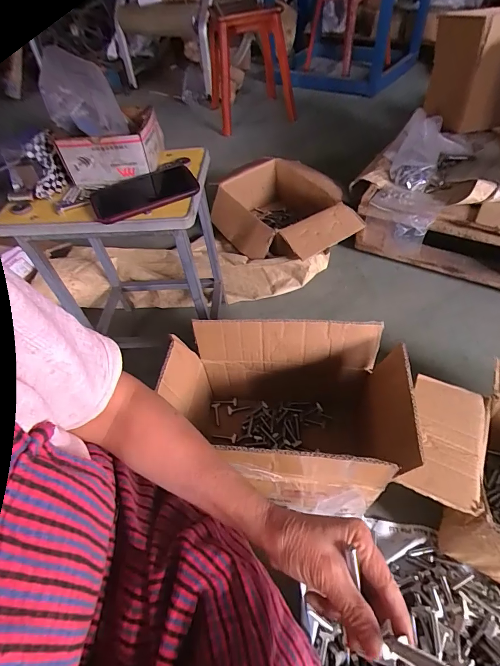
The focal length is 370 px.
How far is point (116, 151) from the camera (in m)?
0.583
